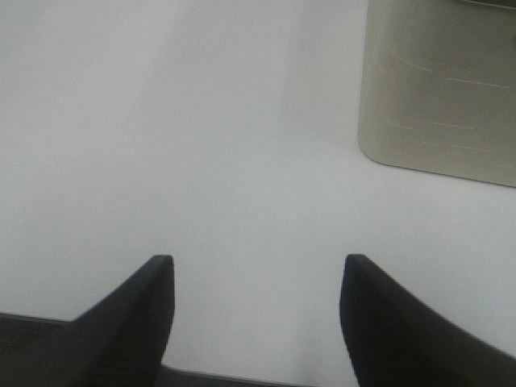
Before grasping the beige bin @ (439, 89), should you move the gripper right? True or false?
true
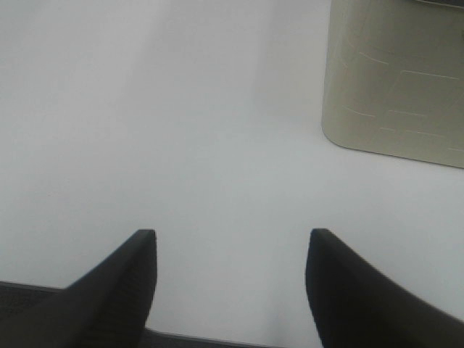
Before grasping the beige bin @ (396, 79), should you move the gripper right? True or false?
true
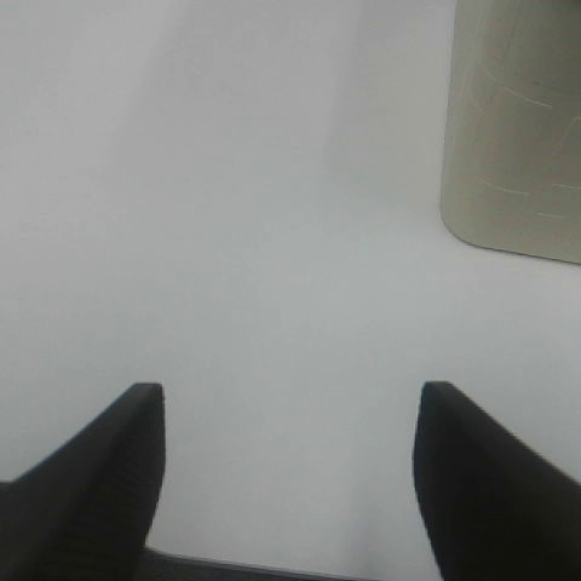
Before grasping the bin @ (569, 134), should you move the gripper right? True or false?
true
